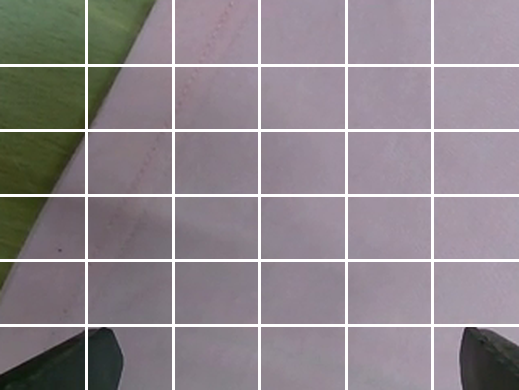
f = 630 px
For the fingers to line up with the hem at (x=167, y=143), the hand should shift 3.5 cm to the left.
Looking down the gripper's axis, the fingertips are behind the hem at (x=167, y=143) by 6.0 cm.
